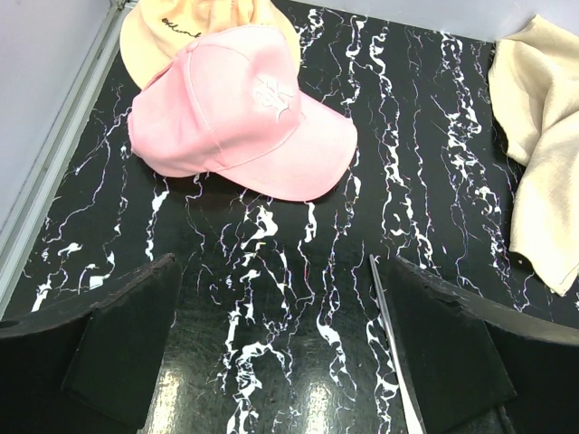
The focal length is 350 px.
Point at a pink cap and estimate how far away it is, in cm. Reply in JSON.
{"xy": [226, 112], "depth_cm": 34.8}
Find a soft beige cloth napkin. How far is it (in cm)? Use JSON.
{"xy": [534, 76], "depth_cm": 56.0}
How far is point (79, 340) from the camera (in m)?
0.075
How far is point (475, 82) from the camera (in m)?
0.567
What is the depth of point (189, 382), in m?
0.332
